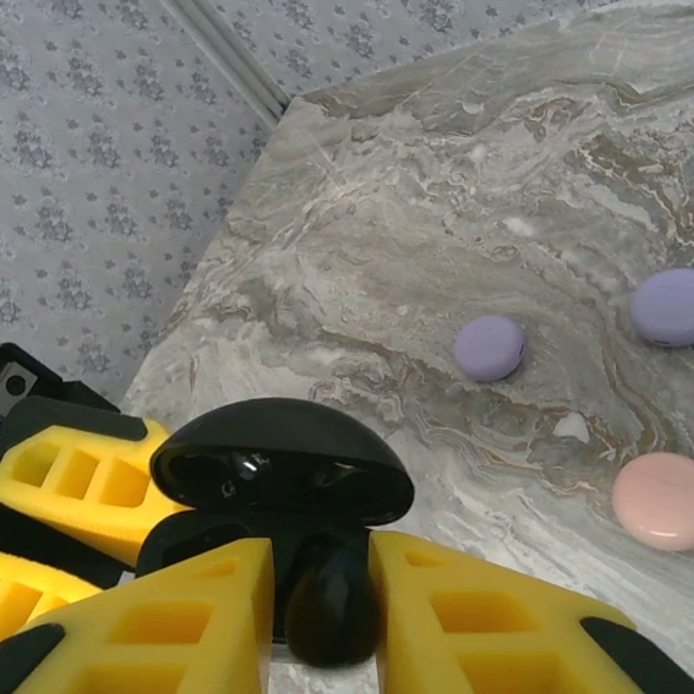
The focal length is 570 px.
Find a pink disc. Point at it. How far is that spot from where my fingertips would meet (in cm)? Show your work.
Where the fingertips would meet: at (321, 560), depth ≈ 9.4 cm
Pink disc: at (667, 499), depth ≈ 28.0 cm
Forward = object depth - fingertip depth = 28.0 - 9.4 = 18.6 cm
Right of the fingertips ≈ 17.5 cm
Down from the fingertips ≈ 4.1 cm
Total distance = √(forward² + right² + down²) = √(18.6² + 17.5² + 4.1²) = 25.9 cm
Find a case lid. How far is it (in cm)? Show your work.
Pixel: (265, 454)
Opposite edges: (161, 447), (402, 468)
Size in pixels = √((402 - 161)² + (468 - 447)²) = 242 px
Physical size ≈ 4.0 cm
Depth = focal length · physical size / size in pixels = 570 · 4.0 / 242 = 9.4 cm
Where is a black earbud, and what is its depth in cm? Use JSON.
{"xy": [333, 625], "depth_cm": 8.0}
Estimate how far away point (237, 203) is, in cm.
76.8
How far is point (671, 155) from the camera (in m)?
0.396
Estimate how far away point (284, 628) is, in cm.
8.7
